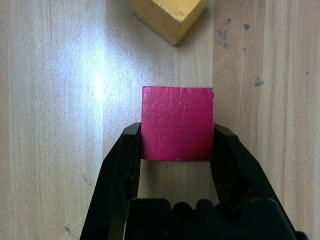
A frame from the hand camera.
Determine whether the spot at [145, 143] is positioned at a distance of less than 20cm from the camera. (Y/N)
Y

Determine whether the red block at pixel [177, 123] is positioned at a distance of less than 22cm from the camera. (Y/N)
Y

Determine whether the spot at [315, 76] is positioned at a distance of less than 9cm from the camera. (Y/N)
N

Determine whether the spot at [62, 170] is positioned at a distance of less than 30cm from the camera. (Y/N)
Y

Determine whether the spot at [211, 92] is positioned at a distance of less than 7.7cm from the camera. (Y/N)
N

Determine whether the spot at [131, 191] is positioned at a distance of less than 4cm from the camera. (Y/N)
N

